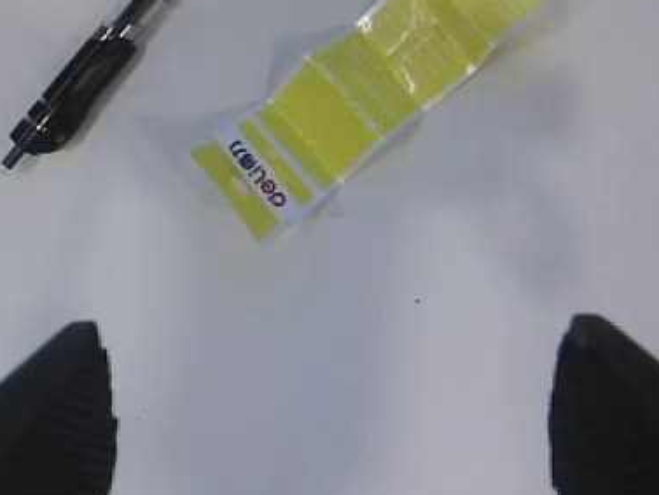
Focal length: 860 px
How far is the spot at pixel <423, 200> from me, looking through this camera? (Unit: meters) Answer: 0.281
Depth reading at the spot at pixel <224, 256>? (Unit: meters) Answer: 0.288
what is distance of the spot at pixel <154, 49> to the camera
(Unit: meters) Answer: 0.286
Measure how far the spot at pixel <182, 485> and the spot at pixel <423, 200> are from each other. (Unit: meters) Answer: 0.123
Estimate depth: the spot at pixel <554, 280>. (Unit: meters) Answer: 0.278
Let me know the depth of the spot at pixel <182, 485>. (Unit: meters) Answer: 0.292
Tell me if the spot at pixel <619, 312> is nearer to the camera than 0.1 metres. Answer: no
